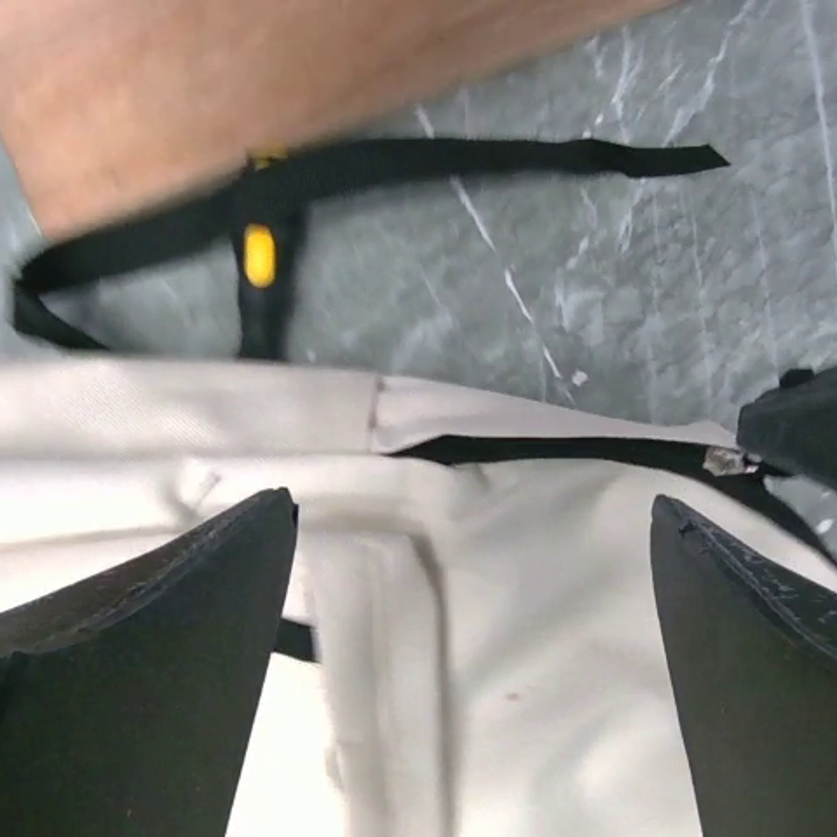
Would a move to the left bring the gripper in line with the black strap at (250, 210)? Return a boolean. True
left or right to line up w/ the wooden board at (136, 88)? left
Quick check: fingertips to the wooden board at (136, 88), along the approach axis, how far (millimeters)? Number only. 254
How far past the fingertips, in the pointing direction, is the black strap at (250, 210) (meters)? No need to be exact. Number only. 0.20
